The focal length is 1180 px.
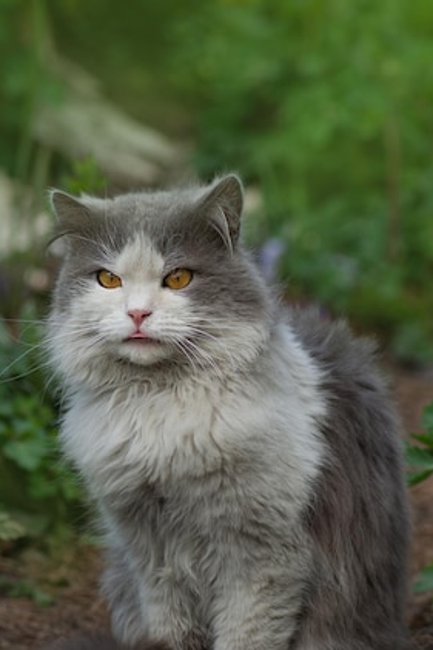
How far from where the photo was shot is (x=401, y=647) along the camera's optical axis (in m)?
3.03

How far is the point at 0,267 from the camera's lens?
508 centimetres

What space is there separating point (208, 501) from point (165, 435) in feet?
0.61

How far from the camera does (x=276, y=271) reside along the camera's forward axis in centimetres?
543

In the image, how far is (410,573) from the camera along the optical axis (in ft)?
11.8

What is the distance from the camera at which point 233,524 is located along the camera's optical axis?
8.94 feet

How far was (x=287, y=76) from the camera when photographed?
783cm

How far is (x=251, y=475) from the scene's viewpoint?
8.94 ft

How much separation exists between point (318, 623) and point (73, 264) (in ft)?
3.54

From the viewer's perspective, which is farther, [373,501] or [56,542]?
[56,542]

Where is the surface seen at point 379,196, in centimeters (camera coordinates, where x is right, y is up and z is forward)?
(103, 81, 746)

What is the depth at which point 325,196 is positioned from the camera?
26.0 feet

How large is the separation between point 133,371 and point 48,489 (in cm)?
148

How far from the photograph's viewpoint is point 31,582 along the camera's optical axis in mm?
4099

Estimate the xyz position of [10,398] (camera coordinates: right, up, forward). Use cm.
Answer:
(-77, -27, 437)

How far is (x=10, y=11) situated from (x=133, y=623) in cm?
539

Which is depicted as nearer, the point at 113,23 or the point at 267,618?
the point at 267,618

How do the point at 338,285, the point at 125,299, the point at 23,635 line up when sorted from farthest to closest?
the point at 338,285, the point at 23,635, the point at 125,299

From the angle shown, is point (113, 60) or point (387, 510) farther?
point (113, 60)

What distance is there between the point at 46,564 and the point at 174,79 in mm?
4927

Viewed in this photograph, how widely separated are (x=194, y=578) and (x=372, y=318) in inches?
158

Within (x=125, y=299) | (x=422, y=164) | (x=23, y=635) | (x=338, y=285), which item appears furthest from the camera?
(x=422, y=164)

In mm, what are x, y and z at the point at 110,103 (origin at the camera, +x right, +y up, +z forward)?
(-775, 1607, 8630)
